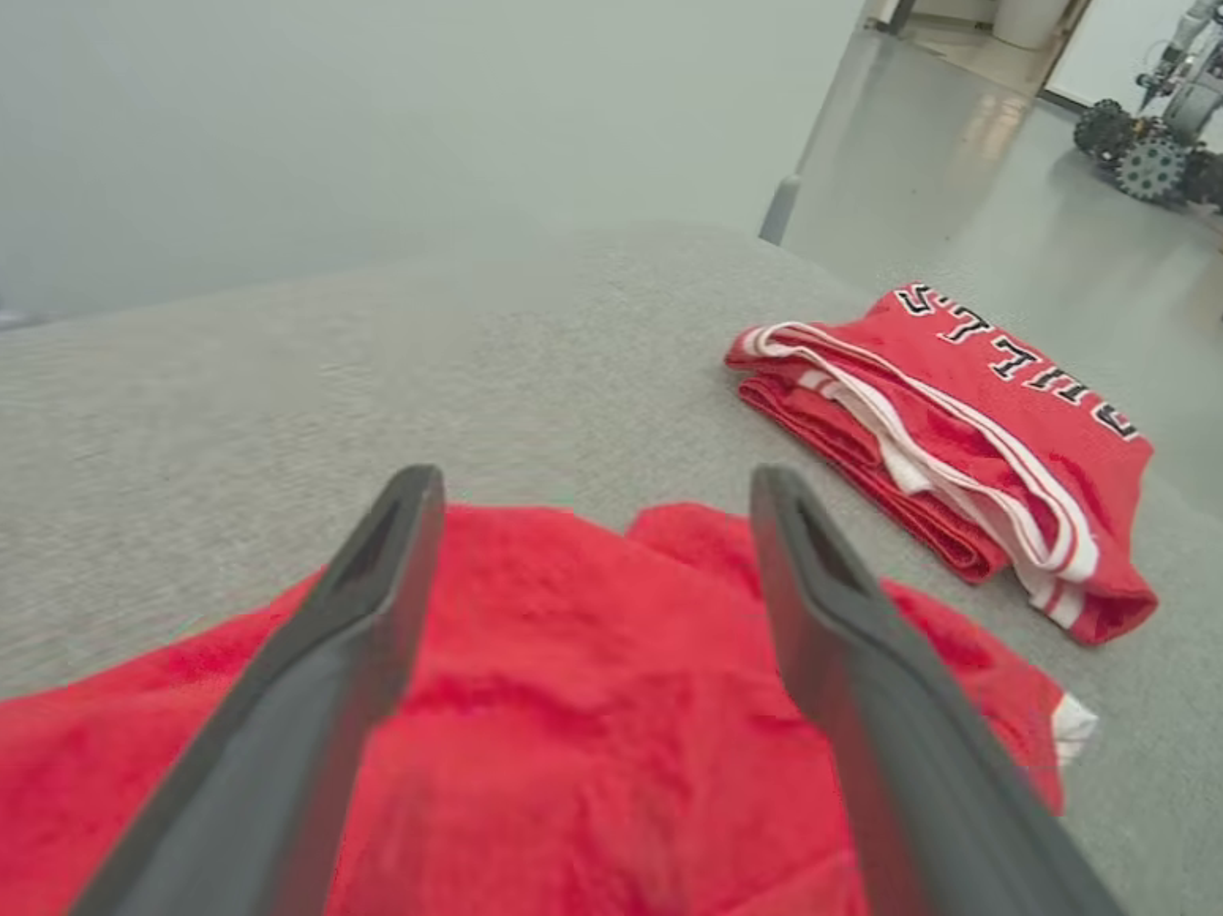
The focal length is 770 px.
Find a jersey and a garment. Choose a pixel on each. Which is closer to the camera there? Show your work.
Jersey: at (952, 427), depth: about 34.1 cm
Garment: at (574, 728), depth: about 16.9 cm
Compare the depths: 16.9 < 34.1
Answer: garment
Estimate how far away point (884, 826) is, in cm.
6.7
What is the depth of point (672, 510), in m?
0.252
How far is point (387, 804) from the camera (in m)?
0.146
